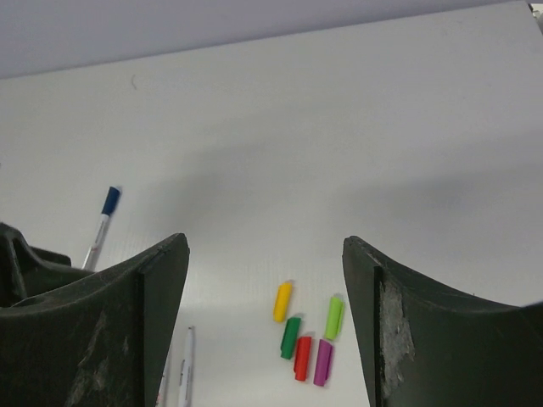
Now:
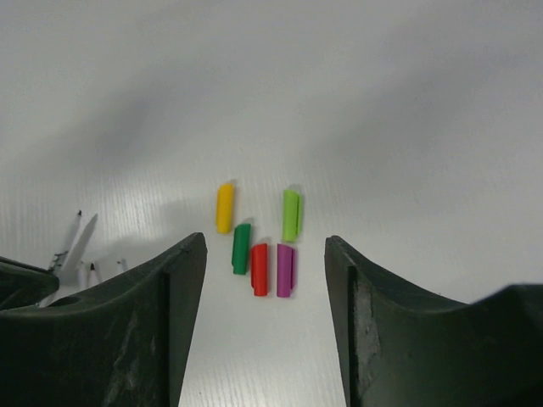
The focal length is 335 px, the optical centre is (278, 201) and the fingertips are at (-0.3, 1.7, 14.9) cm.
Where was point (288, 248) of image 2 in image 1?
[327, 344]
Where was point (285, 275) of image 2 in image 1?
[322, 366]
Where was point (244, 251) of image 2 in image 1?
[292, 339]
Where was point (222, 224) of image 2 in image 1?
[278, 314]
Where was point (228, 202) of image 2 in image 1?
[285, 297]
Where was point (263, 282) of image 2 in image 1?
[304, 369]
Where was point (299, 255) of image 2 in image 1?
[336, 352]
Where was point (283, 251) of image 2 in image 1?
[324, 346]
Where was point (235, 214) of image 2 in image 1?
[289, 308]
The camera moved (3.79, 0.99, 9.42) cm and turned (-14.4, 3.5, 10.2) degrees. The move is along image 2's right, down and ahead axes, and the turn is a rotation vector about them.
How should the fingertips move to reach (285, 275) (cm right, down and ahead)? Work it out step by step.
Match in image 1: (322, 366)
Lens distortion: small
Without the rotation = (322, 366) rotated by (14.4, -3.5, -10.2) degrees = (318, 263)
Disparity in x = 318 - 285 = 33 px
Pixels from centre = 318 - 278 = 40 px
Depth = (focal length * move right - pixels from centre * move ahead) / disparity = (335 * 3.79 - 40 * 9.42) / 33 = (1269.65 - 376.8) / 33 = 892.85 / 33 = 27.1 cm
Right of the camera = (x - centre x) * depth / focal length = (285 - 278) * 27.1 / 335 = 0.6 cm
Down from the camera = (y - centre y) * depth / focal length = (275 - 201) * 27.1 / 335 = 6.0 cm
From the fingertips = (right, down, depth) - fingertips = (0.6, 6.0, 27.1) - (-0.3, 1.7, 14.9) = (0.9, 4.3, 12.2) cm
Between the fingers? no
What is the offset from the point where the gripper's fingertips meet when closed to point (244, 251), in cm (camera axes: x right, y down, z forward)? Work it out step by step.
Match in image 1: (292, 339)
Lens distortion: small
Without the rotation = (292, 339) rotated by (14.4, -3.5, -10.2) degrees = (287, 246)
Disparity in x = 287 - 244 = 43 px
Pixels from centre = 287 - 278 = 9 px
Depth = (focal length * move right - pixels from centre * move ahead) / disparity = (335 * 3.79 - 9 * 9.42) / 43 = (1269.65 - 84.78) / 43 = 1184.87 / 43 = 27.6 cm
Right of the camera = (x - centre x) * depth / focal length = (244 - 278) * 27.6 / 335 = -2.8 cm
Down from the camera = (y - centre y) * depth / focal length = (251 - 201) * 27.6 / 335 = 4.1 cm
From the fingertips = (right, down, depth) - fingertips = (-2.8, 4.1, 27.6) - (-0.3, 1.7, 14.9) = (-2.5, 2.4, 12.7) cm
Between the fingers? no
